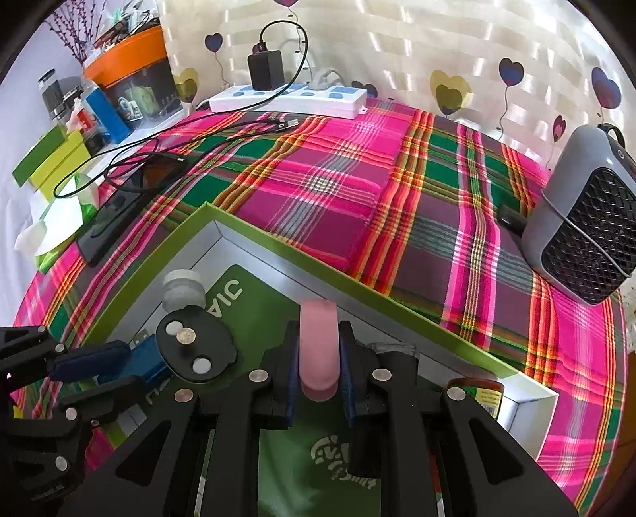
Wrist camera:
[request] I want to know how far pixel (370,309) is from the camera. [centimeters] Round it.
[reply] About 12 centimeters.
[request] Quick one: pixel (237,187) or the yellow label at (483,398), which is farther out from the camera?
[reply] Pixel (237,187), by depth.
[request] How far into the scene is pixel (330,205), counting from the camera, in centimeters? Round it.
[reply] Looks like 18 centimeters.
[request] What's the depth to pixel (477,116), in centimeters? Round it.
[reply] Its depth is about 26 centimeters.
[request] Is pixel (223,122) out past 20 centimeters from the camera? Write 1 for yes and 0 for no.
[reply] 1
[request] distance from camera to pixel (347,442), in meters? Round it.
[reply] It's about 0.10 meters away.
